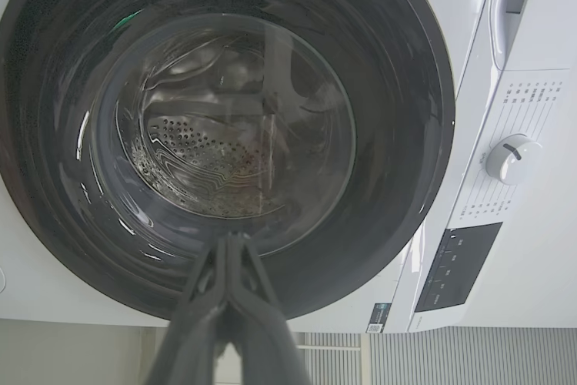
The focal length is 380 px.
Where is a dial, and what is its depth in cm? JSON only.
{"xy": [515, 156], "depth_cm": 42.3}
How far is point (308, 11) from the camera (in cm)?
35.1
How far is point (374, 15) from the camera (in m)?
0.337
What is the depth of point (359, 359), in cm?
190.2
